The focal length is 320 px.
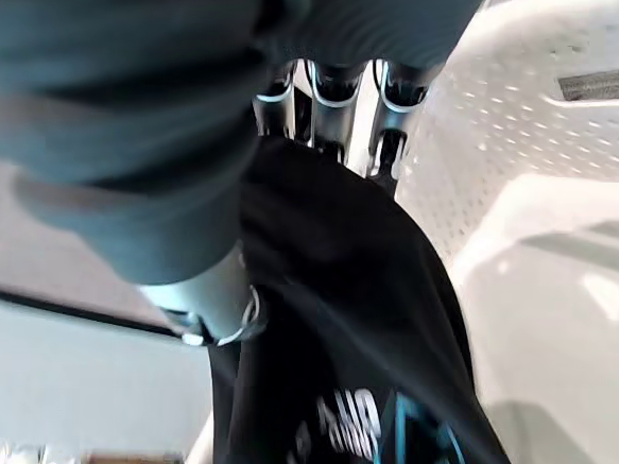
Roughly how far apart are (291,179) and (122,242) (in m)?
0.061

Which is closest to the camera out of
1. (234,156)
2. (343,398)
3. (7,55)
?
(7,55)

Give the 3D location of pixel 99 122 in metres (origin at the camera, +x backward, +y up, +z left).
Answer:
(-0.045, 0.015, 0.029)

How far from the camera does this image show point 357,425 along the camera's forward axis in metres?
0.083

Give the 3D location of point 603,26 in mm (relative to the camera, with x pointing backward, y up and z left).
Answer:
(-147, 94, -135)

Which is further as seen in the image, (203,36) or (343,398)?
(343,398)

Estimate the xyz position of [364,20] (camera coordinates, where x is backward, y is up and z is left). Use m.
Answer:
(-0.063, 0.040, -0.011)

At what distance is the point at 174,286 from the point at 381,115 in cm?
9.7

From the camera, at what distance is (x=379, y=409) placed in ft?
0.272

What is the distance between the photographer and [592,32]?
0.501 ft

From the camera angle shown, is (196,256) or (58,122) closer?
(58,122)

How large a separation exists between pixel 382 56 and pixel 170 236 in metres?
0.060

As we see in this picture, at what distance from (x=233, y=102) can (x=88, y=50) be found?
0.020 m

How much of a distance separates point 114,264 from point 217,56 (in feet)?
0.152

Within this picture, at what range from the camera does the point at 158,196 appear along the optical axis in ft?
0.182

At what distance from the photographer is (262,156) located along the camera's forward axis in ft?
0.378

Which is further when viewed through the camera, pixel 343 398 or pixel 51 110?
pixel 343 398

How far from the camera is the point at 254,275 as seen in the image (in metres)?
0.100

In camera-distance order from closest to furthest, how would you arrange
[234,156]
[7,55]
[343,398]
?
[7,55]
[234,156]
[343,398]

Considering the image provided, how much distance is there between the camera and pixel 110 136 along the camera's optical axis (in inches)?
1.84

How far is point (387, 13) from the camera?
0.064 meters

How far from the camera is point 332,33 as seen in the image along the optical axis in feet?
0.207

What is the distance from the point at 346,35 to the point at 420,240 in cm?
6.3
